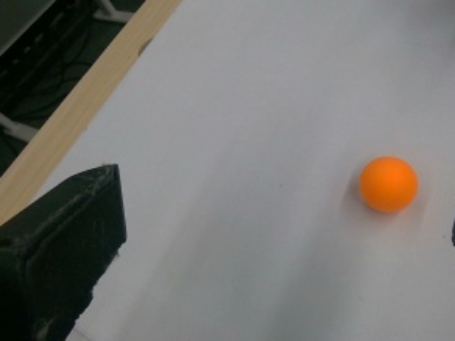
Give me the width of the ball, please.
Roughly 3.9cm.
